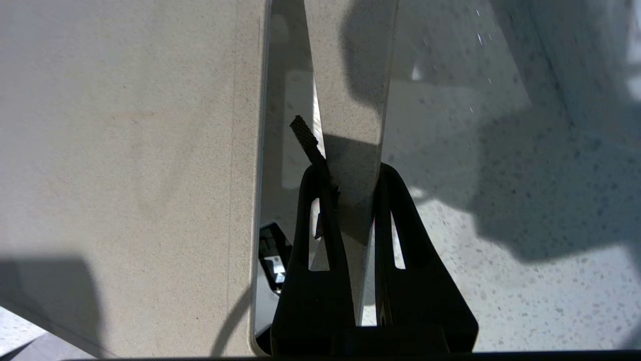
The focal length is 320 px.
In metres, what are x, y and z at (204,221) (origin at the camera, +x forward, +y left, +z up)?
(0.181, 0.066, -0.022)

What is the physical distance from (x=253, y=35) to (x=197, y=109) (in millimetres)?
47

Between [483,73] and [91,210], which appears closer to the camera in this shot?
[483,73]

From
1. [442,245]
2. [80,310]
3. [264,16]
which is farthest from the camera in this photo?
[80,310]

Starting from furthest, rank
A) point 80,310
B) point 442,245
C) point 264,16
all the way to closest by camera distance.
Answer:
point 80,310 → point 442,245 → point 264,16

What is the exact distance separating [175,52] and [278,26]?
0.052 meters

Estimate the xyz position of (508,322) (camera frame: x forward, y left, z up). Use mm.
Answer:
(187, -108, -81)

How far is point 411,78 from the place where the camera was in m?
0.151

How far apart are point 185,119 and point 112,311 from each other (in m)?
0.142

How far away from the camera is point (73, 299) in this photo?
0.217 meters

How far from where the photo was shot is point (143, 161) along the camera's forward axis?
17.8cm

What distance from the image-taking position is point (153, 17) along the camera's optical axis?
0.151 m

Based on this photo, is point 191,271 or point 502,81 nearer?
point 502,81

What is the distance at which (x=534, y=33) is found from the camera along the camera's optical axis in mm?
135

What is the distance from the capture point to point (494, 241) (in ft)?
0.563

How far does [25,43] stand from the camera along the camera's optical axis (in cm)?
17.0

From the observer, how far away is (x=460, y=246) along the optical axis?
17.6cm

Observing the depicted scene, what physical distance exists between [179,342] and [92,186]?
108mm

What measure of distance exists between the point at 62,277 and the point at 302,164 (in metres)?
0.185

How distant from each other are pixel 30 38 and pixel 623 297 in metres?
0.343

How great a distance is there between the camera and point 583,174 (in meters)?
0.152

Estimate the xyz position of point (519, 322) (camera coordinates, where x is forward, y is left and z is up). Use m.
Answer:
(0.187, -0.114, -0.081)

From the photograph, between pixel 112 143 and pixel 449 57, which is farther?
pixel 112 143
